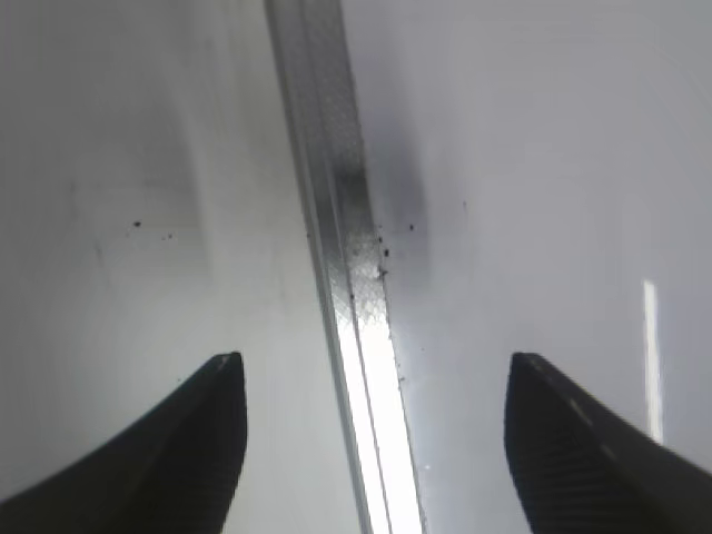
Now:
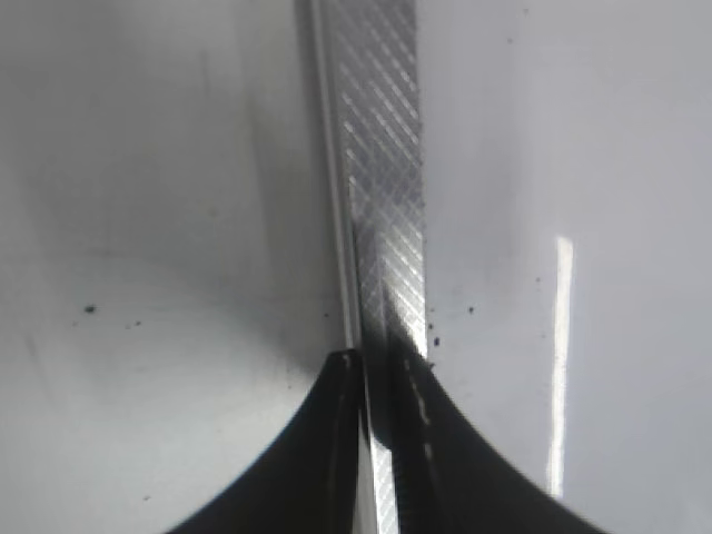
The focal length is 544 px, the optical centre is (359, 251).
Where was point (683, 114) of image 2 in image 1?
[563, 89]
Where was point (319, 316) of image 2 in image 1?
[303, 247]
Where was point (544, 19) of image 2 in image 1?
[444, 28]
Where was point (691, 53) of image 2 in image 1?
[561, 45]
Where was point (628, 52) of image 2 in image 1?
[510, 47]
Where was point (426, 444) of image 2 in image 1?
on the gripper
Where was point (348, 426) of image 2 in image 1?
on the gripper
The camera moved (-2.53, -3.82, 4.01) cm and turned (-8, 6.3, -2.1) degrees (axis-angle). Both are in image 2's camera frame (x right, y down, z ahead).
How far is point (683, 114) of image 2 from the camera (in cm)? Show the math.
Match in image 1: (563, 89)
Lens distortion: small
Corrected for the turn = (563, 89) rotated by (8, -6.3, 2.1) degrees = (513, 17)
Shift in x = 513 - 683 = -170 px
Pixels from centre = 513 - 359 = 154 px
Depth = (focal length * move right - pixels from centre * move ahead) / shift = (544 * (-2.53) - 154 * 4.01) / (-170) = (-1376.32 - 617.54) / (-170) = -1993.86 / (-170) = 11.7 cm
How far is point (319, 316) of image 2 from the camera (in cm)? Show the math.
Match in image 1: (303, 247)
Lens distortion: small
Corrected for the turn = (303, 247) rotated by (8, -6.3, 2.1) degrees = (242, 166)
Shift in y = 166 - 316 = -150 px
Pixels from centre = 166 - 251 = -85 px
Depth = (focal length * move down - pixels from centre * move ahead) / shift = (544 * (-3.82) - (-85) * 4.01) / (-150) = (-2078.08 - (-340.85)) / (-150) = -1737.23 / (-150) = 11.6 cm
